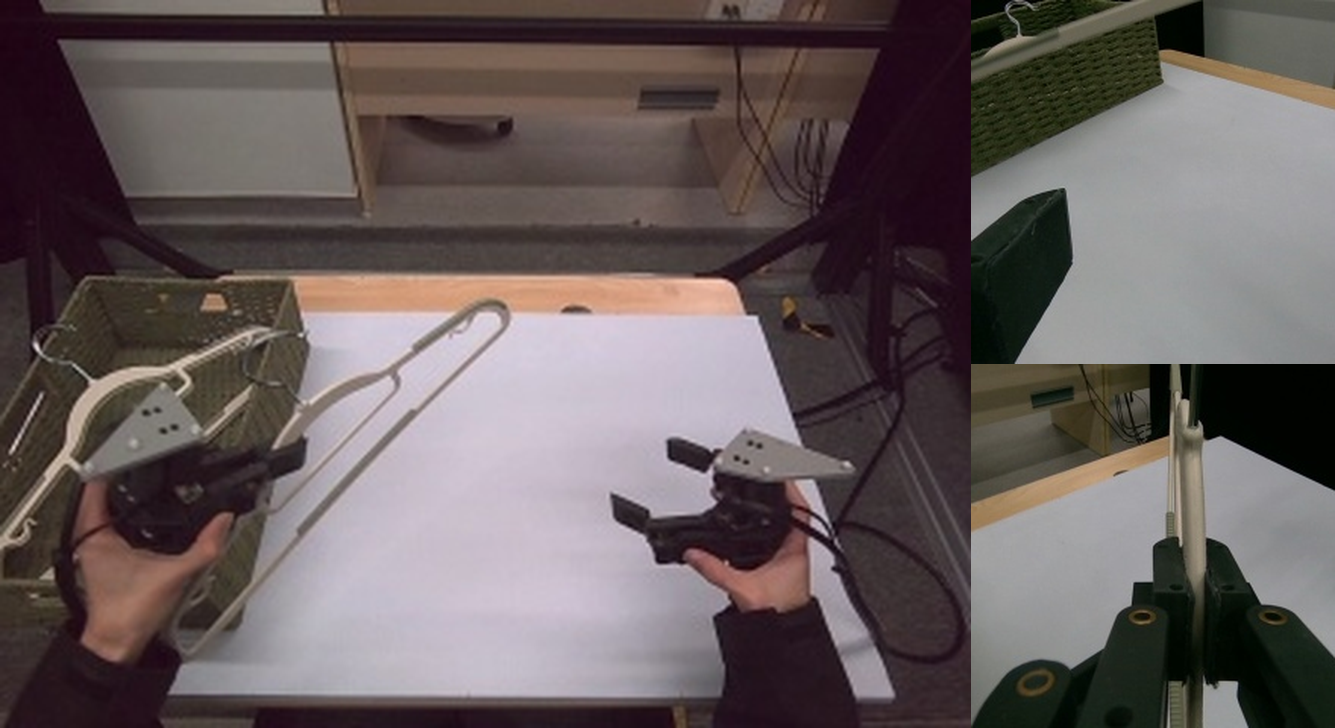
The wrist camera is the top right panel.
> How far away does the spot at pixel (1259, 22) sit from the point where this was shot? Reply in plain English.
The spot at pixel (1259, 22) lies at roughly 147.7 centimeters from the camera.
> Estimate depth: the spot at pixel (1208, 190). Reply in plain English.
The spot at pixel (1208, 190) has a depth from the camera of 33.3 centimeters.
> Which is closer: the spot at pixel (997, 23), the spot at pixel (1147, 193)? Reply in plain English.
Of the spot at pixel (1147, 193) and the spot at pixel (997, 23), the one nearer the lens is the spot at pixel (1147, 193).
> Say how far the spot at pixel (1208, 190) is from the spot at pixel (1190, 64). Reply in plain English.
The spot at pixel (1208, 190) and the spot at pixel (1190, 64) are 37.6 centimeters apart.
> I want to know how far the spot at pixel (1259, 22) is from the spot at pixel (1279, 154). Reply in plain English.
The distance separating the spot at pixel (1259, 22) and the spot at pixel (1279, 154) is roughly 137.1 centimeters.
